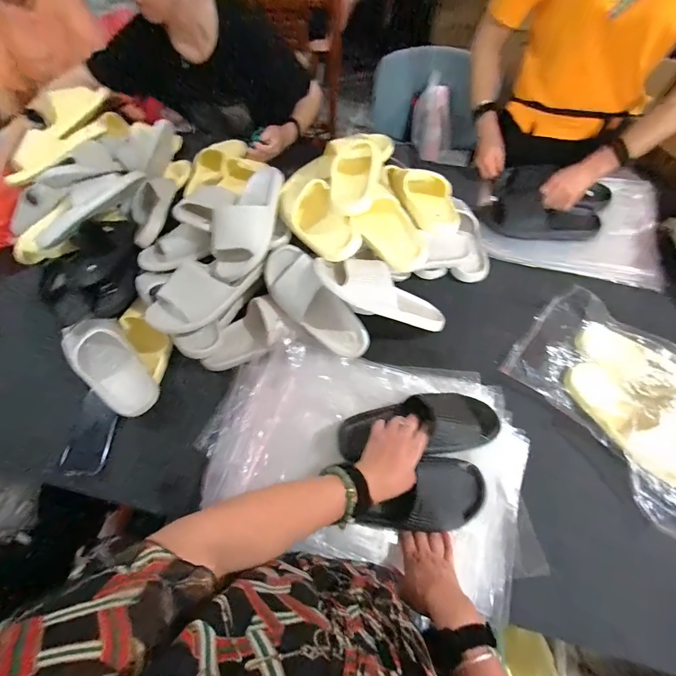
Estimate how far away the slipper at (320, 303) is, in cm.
66.9
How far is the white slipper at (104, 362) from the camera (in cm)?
66.9
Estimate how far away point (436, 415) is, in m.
0.526
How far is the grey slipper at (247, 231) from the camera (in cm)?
69.4
